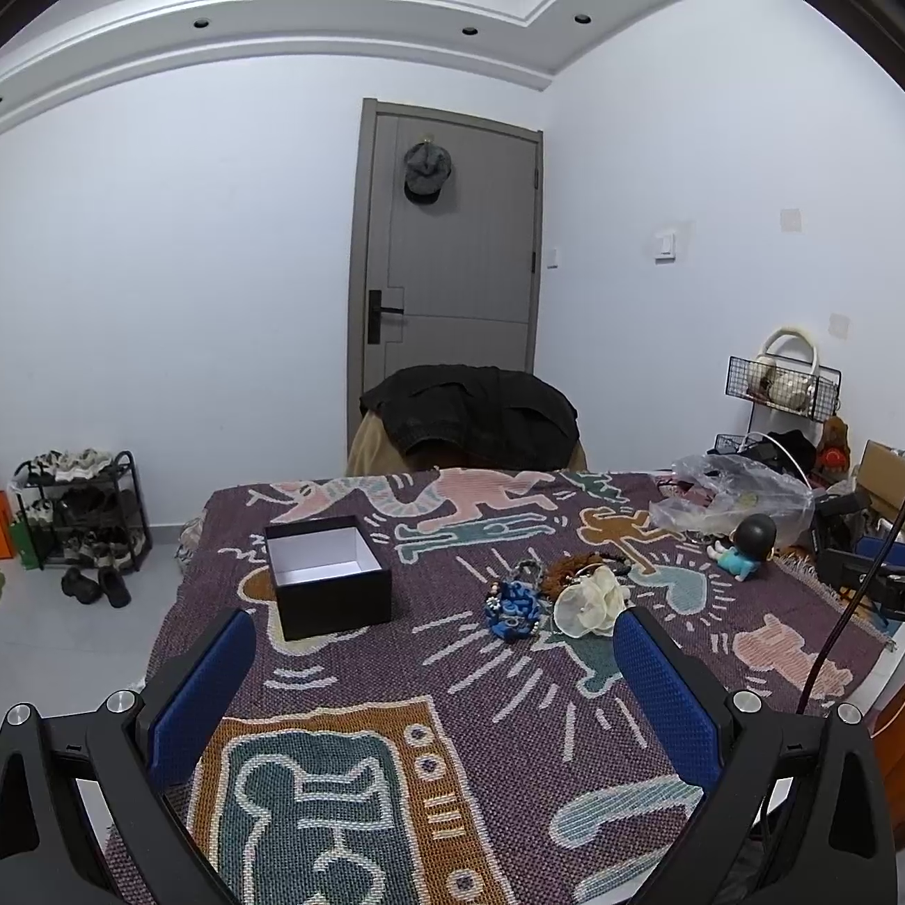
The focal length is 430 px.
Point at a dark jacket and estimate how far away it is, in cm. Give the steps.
Location: (507, 419)
Edge pixels: (360, 399), (577, 428)
Size in the image = √((577 − 360)² + (428 − 399)²) = 219 px
Real size ≈ 49.6 cm
Distance from the camera = focal length × real size / size in the image = 430 × 49.6 / 219 = 97.4 cm
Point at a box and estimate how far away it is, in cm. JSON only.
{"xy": [329, 579], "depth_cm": 34.8}
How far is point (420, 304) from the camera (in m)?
1.770
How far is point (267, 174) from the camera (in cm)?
136.1
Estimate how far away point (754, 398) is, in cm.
77.0
